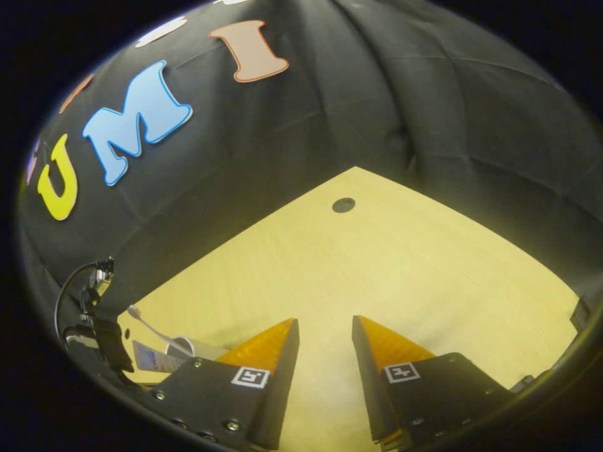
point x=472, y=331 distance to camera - 16.3 cm.
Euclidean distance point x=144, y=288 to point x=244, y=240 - 53.8 cm.
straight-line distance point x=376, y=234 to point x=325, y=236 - 11.0 cm.
